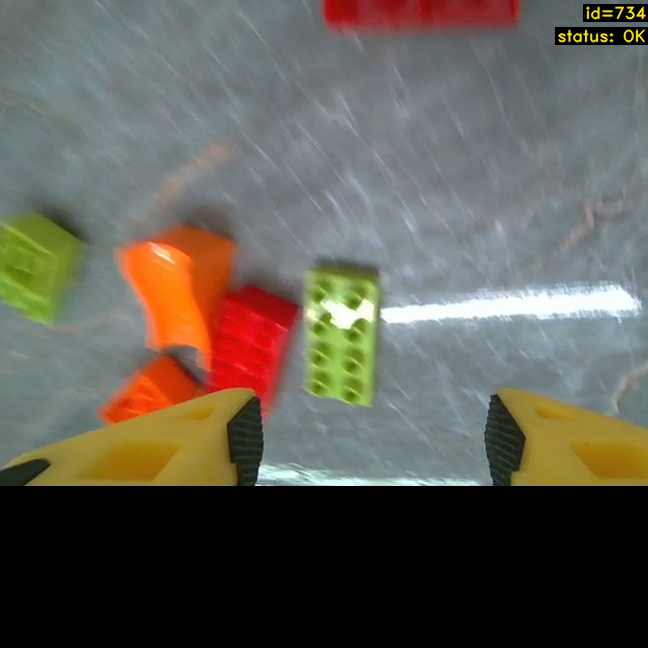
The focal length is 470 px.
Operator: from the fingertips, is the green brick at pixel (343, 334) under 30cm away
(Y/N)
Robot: Y
